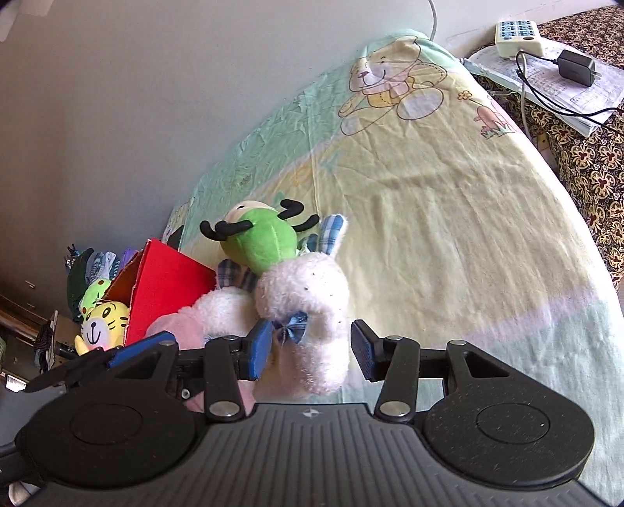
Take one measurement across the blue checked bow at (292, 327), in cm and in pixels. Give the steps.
Actual span ~ 2.0 cm
Opposite edges: (289, 318), (299, 342)
Span in pixels = sqrt((299 - 289)**2 + (342 - 318)**2) = 26 px
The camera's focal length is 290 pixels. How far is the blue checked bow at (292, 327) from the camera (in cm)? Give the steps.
Distance from the camera = focal length * actual span / span in pixels = 290 * 2.0 / 26 = 22.3 cm
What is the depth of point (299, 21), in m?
0.427
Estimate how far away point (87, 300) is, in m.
0.622
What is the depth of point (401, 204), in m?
0.262
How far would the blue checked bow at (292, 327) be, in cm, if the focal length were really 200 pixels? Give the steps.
Distance from the camera = focal length * actual span / span in pixels = 200 * 2.0 / 26 = 15.4 cm
